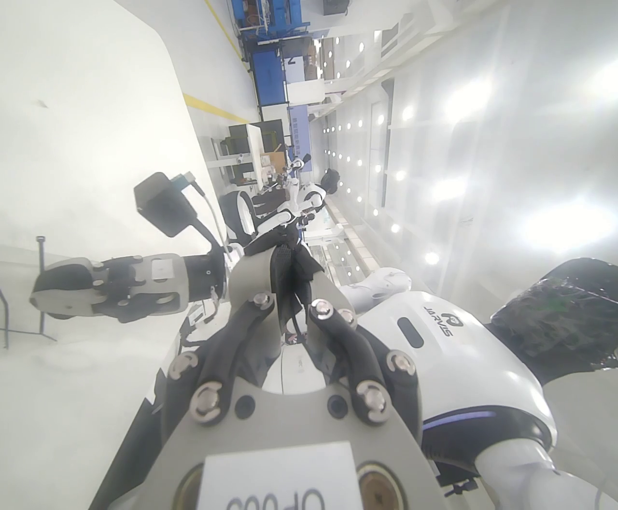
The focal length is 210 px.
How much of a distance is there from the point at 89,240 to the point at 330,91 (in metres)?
7.238

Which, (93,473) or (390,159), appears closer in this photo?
(93,473)

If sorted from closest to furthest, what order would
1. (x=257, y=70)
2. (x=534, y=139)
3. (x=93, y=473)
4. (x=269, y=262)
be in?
1. (x=269, y=262)
2. (x=93, y=473)
3. (x=534, y=139)
4. (x=257, y=70)

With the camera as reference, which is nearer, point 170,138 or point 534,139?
point 170,138

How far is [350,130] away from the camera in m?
6.175

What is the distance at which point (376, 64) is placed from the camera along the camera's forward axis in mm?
4939

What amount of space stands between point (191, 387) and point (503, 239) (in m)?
4.459

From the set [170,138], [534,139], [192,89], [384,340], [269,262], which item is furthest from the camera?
[534,139]

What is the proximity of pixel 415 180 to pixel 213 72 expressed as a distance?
424.6cm

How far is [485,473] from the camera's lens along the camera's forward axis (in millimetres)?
311

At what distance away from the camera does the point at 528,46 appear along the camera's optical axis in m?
2.685

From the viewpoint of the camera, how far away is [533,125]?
8.959 feet

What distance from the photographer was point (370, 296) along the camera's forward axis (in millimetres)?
627

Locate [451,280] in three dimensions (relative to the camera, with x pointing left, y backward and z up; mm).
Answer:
(-3012, -4212, -541)

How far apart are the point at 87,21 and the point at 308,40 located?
6.097 m

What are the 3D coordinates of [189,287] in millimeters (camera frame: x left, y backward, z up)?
(119, -237, -38)

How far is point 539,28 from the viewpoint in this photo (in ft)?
8.433

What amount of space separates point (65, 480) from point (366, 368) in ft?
1.273

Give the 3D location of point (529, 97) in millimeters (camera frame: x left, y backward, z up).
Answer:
(-2948, -2725, 1973)

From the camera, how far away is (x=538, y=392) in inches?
13.46

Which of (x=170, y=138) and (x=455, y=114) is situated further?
(x=455, y=114)

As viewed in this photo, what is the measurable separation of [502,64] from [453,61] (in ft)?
3.012

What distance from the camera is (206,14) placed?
2.871m
